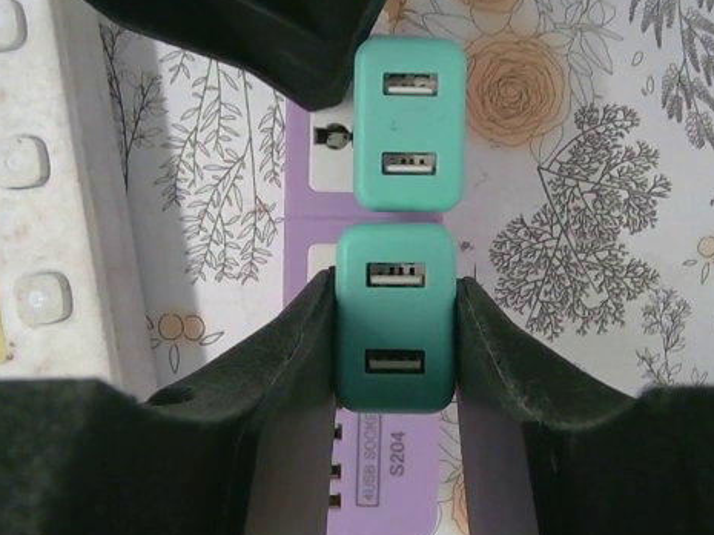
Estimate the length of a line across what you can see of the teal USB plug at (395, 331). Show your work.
Physical size ≈ 4.0 cm
Edges: (395, 223), (395, 412)
Size in pixels = 412 − 223 = 189 px
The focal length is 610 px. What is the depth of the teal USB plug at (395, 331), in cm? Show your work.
Distance = focal length × physical size ÷ size in pixels = 610 × 4.0 ÷ 189 = 12.9 cm
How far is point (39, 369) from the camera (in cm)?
18.4
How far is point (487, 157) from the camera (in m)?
0.214
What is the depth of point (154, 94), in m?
0.212
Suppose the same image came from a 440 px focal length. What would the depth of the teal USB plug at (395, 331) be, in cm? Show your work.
Distance = focal length × physical size ÷ size in pixels = 440 × 4.0 ÷ 189 = 9.3 cm
